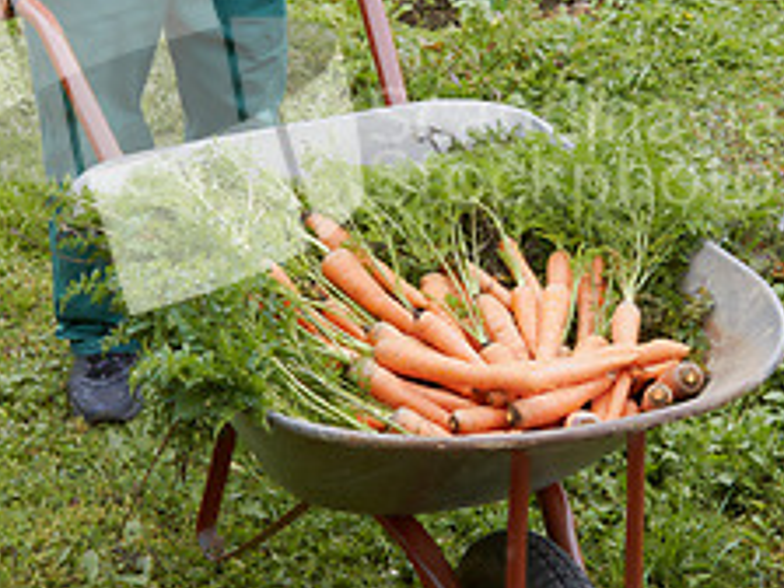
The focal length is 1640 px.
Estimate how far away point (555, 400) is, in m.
2.311
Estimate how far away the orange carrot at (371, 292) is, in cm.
263.9
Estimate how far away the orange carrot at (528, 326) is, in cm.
261.0
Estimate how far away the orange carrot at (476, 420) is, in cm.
231.7
